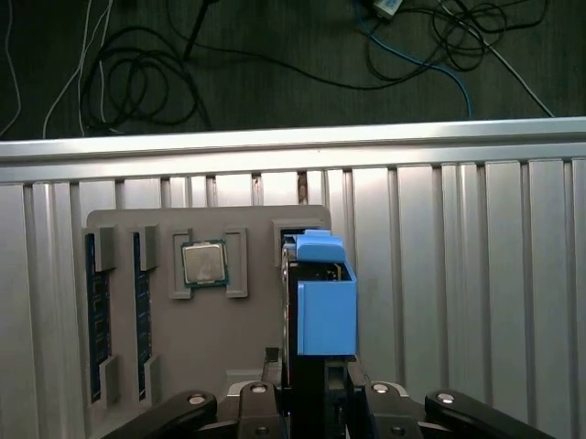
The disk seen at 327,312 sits 11.9 centimeters from the camera.
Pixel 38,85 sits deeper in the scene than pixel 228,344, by 85.6 centimeters.
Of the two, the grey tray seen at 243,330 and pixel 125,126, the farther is pixel 125,126.
